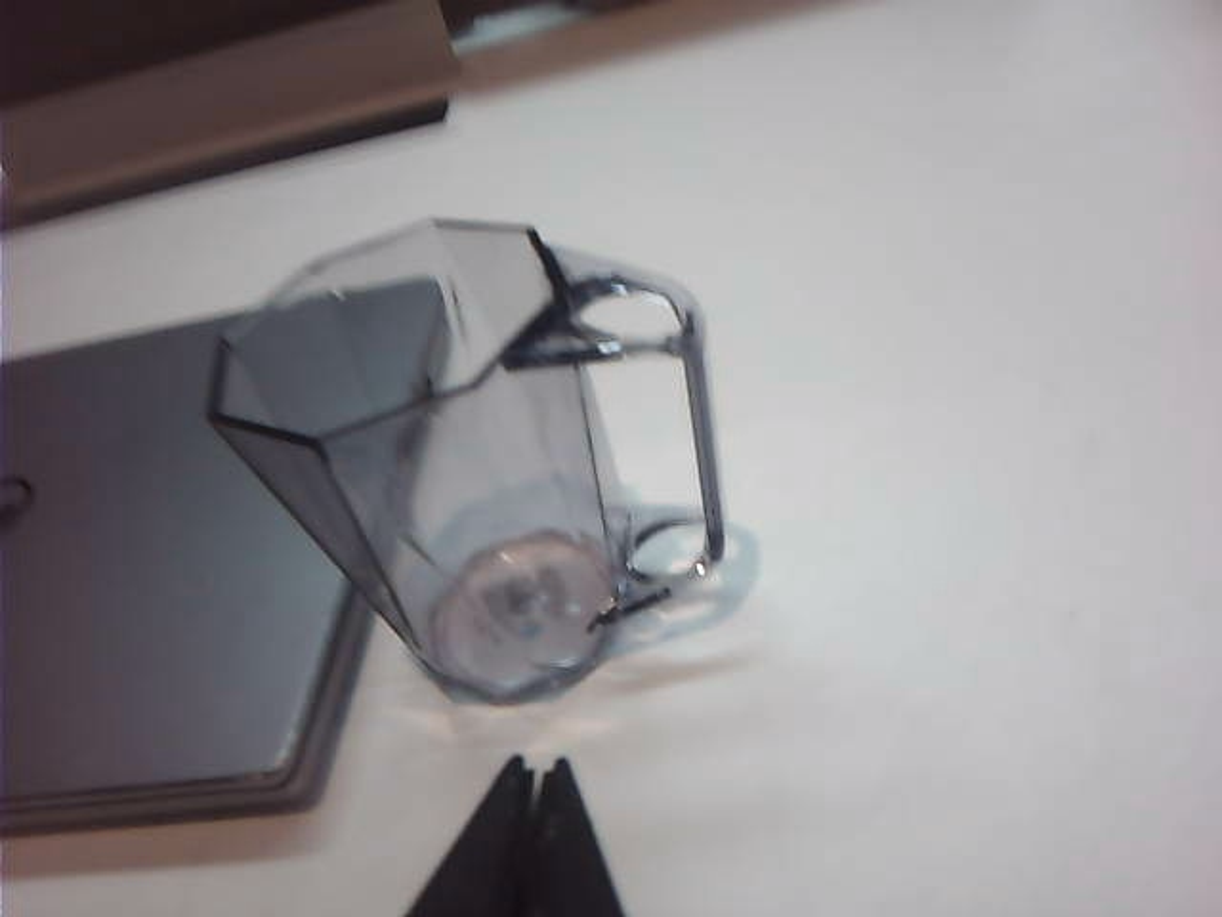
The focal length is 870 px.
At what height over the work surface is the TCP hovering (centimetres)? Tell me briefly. To bring its tips level with the work surface, the hand must descend 10.9 cm.
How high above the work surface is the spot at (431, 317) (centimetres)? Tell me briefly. Measured up from the work surface, the spot at (431, 317) is at 8.2 cm.
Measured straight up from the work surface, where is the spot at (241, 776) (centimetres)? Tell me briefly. The spot at (241, 776) is 2.0 cm above the work surface.
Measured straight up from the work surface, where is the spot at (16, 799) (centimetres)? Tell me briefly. Measured up from the work surface, the spot at (16, 799) is at 1.8 cm.
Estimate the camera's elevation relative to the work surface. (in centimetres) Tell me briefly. The lens's height over the work surface is 19.7 cm.
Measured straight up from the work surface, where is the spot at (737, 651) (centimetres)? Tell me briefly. Relative to the work surface, the height of the spot at (737, 651) is 0.0 cm.
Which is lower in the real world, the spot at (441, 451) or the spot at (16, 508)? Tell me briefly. The one that's lower is the spot at (16, 508).
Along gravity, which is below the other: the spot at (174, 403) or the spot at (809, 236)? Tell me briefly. The one that's lower is the spot at (809, 236).
